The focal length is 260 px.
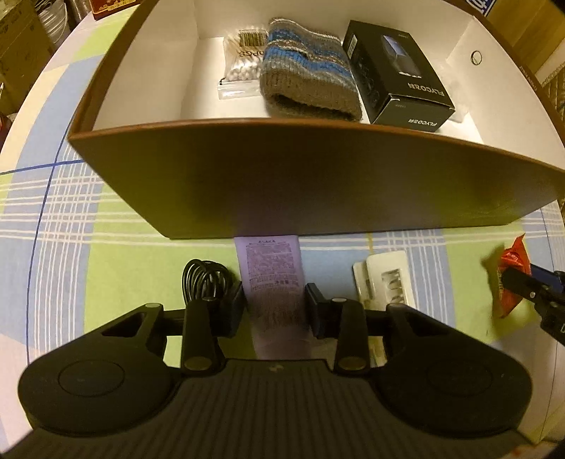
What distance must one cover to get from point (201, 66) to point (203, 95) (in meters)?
0.045

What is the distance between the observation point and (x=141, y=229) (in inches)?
6.94

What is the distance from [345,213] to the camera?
5.61 inches

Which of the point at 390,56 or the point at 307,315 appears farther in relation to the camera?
the point at 390,56

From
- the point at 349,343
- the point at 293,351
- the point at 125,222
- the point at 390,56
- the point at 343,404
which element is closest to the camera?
the point at 343,404

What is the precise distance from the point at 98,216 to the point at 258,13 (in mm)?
259

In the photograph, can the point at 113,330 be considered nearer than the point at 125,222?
Yes

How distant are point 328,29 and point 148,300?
12.74 inches

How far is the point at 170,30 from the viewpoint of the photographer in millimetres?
146

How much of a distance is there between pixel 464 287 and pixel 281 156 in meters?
0.205

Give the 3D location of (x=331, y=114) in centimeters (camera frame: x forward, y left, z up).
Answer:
(20.7, -4.7, 9.2)

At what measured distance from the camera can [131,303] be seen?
0.158m

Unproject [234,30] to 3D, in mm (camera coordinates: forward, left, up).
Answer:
(240, 47, 221)

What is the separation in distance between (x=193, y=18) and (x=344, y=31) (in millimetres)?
171

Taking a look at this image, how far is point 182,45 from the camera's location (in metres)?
0.180

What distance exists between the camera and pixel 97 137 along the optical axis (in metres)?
0.065

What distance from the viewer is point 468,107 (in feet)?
0.745

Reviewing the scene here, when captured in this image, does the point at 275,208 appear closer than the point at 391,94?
Yes

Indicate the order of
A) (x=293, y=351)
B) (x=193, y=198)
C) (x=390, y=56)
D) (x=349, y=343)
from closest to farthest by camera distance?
(x=349, y=343) < (x=193, y=198) < (x=293, y=351) < (x=390, y=56)

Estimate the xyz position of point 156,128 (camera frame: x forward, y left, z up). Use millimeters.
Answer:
(66, 34, 27)

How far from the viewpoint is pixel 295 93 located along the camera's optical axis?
7.30 inches

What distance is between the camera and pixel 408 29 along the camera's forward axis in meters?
0.226

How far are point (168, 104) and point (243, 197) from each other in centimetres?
10.9
